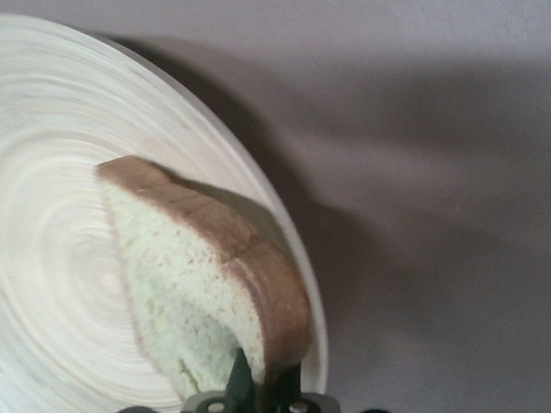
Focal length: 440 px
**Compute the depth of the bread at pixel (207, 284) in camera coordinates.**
~6.0 inches

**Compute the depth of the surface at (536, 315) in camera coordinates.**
~7.3 inches

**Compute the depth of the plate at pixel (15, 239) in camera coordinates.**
~10.7 inches

